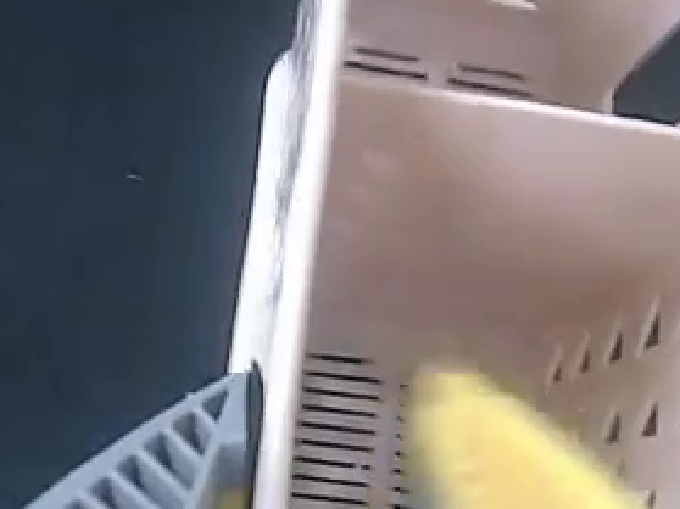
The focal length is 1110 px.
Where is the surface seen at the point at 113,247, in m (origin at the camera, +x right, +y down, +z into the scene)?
(-0.059, -0.002, 0.289)

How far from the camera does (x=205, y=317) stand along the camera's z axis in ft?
0.93

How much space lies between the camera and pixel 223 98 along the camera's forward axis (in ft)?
0.98

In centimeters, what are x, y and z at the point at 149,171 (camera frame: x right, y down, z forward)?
(-5.0, -2.2, 29.5)

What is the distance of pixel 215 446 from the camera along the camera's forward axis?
11.5 cm

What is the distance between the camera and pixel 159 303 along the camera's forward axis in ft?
0.93

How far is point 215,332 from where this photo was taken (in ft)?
0.92

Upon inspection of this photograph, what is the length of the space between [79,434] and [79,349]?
0.84 inches

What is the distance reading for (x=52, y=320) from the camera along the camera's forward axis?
0.28 m

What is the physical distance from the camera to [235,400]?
125 millimetres

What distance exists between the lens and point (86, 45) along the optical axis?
1.009ft

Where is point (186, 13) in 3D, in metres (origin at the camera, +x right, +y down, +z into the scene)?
(-0.042, -0.067, 0.308)

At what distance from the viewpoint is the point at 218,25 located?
306 millimetres

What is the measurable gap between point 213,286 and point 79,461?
2.12 inches
